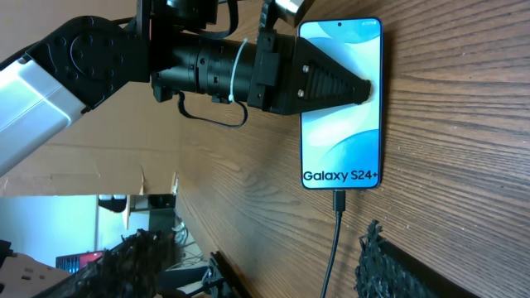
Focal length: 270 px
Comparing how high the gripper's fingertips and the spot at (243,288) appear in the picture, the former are higher.
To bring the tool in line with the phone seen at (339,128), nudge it right.
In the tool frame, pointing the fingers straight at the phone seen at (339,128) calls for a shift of 7.4cm right and 2.1cm down.
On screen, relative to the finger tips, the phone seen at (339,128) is higher.
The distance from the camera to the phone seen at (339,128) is 26.2cm.
